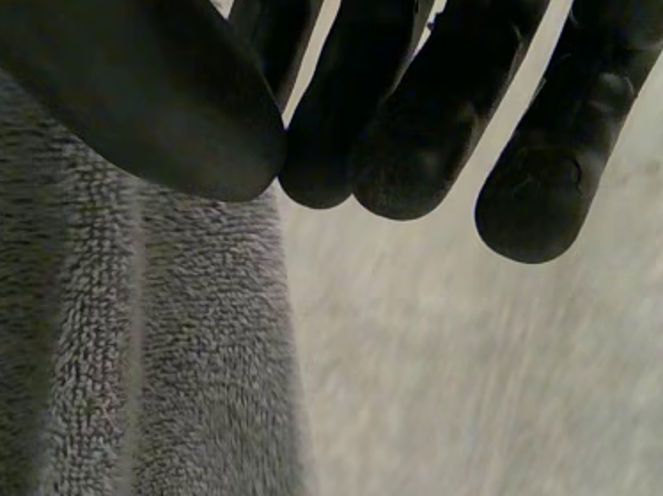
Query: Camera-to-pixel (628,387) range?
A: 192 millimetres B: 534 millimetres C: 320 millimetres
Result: B: 534 millimetres
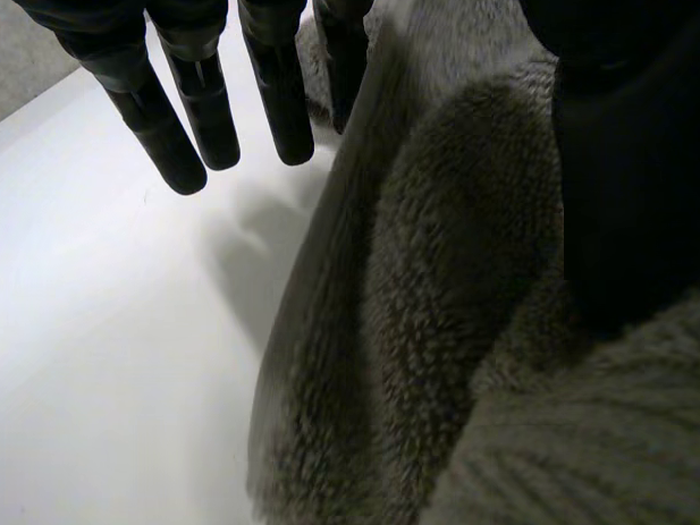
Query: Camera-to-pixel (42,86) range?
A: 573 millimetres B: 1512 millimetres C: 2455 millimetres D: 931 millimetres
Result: A: 573 millimetres
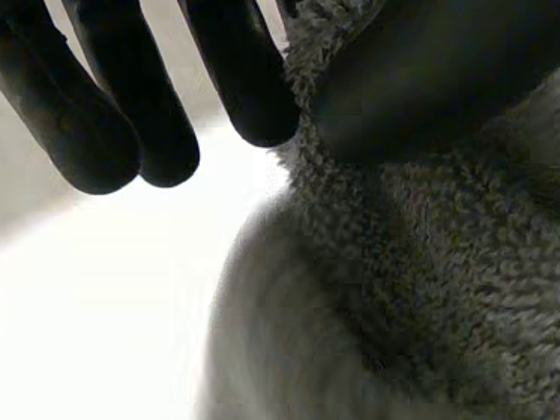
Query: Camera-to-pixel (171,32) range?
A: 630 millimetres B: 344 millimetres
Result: A: 630 millimetres
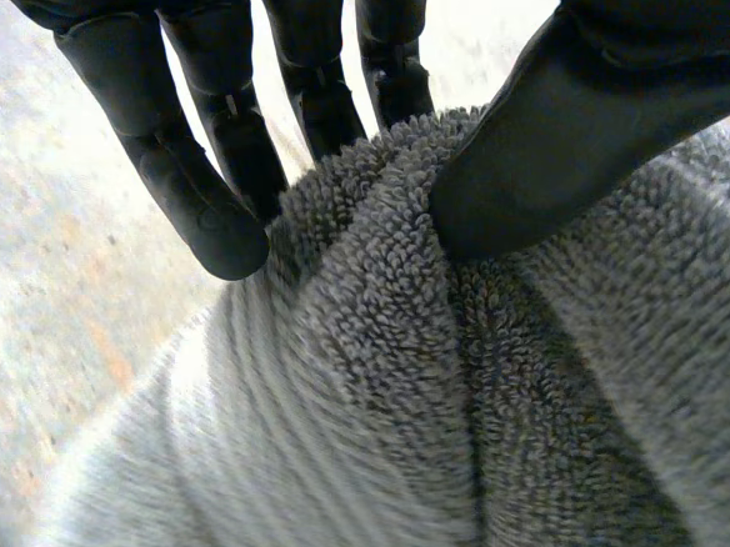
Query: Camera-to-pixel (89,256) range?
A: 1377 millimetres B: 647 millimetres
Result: B: 647 millimetres
